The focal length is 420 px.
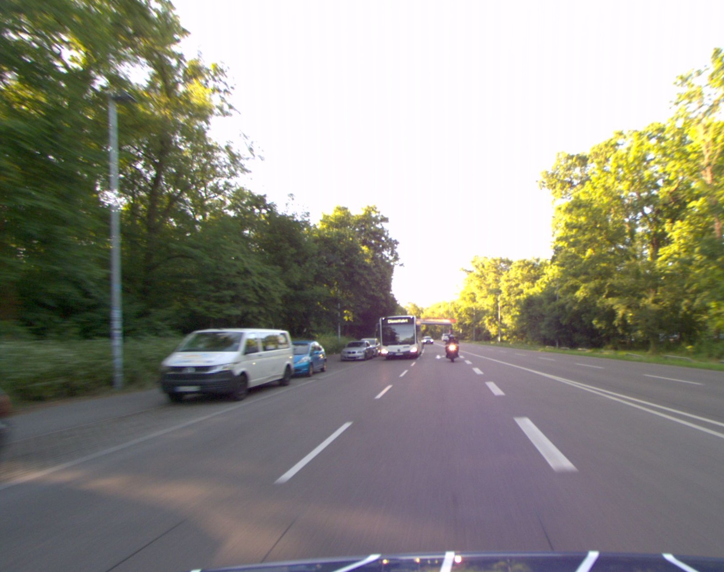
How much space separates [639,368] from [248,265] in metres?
19.6

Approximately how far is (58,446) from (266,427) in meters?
3.21

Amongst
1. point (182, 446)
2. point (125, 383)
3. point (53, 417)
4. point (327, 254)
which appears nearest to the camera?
point (182, 446)

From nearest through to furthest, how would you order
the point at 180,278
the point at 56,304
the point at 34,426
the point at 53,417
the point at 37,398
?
the point at 34,426
the point at 53,417
the point at 37,398
the point at 56,304
the point at 180,278

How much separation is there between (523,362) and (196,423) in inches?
644

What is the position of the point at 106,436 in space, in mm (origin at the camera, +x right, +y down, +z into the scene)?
(-4550, 2837, 8695)

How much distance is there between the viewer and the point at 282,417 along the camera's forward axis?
957 centimetres

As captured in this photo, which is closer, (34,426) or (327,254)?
(34,426)

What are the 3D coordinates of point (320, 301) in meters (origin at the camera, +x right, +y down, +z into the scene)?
(-2.78, 1.33, 34.00)

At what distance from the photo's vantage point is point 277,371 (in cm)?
1429

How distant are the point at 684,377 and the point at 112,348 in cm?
1840

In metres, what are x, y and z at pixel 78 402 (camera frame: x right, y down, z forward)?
(-7.15, 3.15, 12.59)

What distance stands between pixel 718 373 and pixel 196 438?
1614 centimetres

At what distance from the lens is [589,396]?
9.36 meters

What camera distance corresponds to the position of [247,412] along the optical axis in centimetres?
1050

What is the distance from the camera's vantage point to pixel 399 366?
74.7 feet

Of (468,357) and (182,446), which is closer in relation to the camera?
(182,446)

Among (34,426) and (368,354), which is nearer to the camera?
(34,426)

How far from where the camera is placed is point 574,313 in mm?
35068

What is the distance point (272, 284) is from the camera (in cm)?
2493

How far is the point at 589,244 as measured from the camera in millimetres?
30445

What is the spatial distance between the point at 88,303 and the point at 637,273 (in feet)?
109

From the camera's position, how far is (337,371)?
70.3ft
